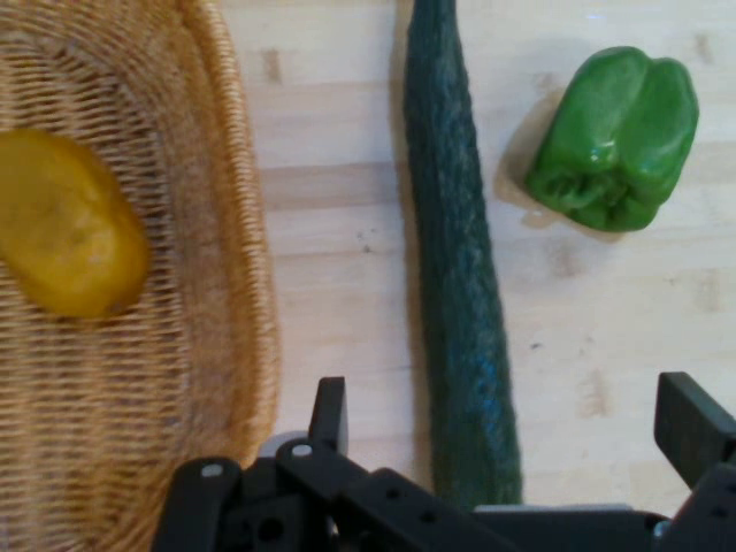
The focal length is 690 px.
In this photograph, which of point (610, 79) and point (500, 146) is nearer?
point (610, 79)

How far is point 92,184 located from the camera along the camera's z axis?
293 millimetres

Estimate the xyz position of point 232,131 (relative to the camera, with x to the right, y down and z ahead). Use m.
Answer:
(-0.056, -0.060, 0.290)

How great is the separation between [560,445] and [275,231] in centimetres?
17.7

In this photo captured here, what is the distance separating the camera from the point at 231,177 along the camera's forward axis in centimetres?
28.9

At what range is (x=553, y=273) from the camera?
36.3 cm

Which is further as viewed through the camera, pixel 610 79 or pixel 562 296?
pixel 562 296

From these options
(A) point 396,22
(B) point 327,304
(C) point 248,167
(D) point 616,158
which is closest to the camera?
(C) point 248,167

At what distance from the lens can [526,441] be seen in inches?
13.35

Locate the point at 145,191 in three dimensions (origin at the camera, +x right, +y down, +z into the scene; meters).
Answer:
(-0.111, -0.042, 0.350)

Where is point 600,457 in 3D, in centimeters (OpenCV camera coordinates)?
(11.3, 8.8, 34.0)

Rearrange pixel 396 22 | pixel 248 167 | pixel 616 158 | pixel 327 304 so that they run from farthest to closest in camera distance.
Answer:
pixel 396 22, pixel 327 304, pixel 616 158, pixel 248 167

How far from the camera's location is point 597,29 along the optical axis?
401 millimetres

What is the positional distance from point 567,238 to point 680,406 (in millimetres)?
219

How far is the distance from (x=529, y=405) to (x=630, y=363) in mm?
57

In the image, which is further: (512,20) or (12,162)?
(512,20)

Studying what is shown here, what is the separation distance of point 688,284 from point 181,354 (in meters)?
0.26

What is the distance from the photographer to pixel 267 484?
0.12 metres

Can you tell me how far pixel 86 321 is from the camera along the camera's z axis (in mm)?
333

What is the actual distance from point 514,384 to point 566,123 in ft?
0.42

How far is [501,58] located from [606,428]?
8.14 inches

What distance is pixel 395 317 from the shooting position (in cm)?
35.1

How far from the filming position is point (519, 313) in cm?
35.6
